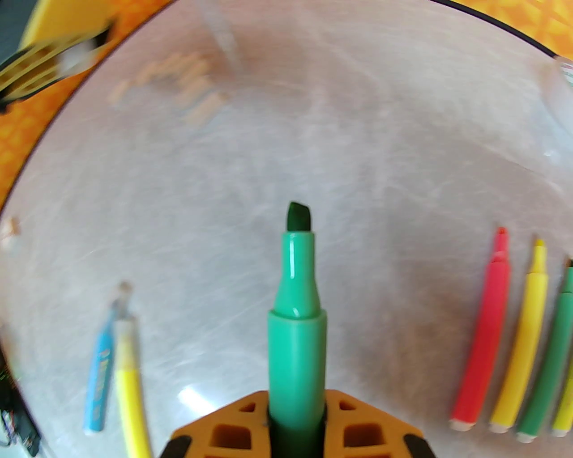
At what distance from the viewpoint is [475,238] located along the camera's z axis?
6.46 inches

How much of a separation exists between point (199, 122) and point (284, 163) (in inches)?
3.87

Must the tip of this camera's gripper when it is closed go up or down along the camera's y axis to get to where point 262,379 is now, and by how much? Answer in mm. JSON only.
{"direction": "down", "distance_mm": 30}

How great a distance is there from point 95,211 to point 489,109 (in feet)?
1.207

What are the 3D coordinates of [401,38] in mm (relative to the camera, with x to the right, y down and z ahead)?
(117, -216, 235)

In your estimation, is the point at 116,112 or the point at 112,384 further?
the point at 116,112

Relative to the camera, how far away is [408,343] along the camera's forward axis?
0.155m

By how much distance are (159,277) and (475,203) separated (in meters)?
0.225

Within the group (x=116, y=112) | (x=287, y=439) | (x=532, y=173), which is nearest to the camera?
(x=287, y=439)

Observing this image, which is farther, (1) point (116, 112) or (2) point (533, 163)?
(1) point (116, 112)

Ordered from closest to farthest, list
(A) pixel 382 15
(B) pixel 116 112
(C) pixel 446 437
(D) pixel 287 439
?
1. (D) pixel 287 439
2. (C) pixel 446 437
3. (A) pixel 382 15
4. (B) pixel 116 112

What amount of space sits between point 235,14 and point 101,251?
0.349 metres

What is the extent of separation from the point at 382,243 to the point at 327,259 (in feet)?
0.117

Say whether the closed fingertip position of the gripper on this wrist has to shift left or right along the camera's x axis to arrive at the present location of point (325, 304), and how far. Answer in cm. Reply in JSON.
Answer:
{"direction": "right", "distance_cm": 1.9}

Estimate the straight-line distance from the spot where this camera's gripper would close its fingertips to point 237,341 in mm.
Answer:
92

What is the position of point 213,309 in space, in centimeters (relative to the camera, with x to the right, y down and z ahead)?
(-4.8, 4.0, 18.5)

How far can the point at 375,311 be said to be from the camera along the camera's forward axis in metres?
0.165

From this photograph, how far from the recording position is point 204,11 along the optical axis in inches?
13.40

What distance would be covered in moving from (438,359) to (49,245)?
1.198 ft

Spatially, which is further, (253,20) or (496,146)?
(253,20)

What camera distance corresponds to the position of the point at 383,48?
0.233 meters

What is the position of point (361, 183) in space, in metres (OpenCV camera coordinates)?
(0.048, -0.041, 0.191)

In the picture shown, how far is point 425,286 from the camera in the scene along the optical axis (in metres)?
0.163

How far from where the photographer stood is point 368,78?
0.728ft

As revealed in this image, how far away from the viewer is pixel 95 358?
180mm

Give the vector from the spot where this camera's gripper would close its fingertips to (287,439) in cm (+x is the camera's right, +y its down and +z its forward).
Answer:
(-0.3, 0.0, -2.5)

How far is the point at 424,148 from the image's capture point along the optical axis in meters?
0.190
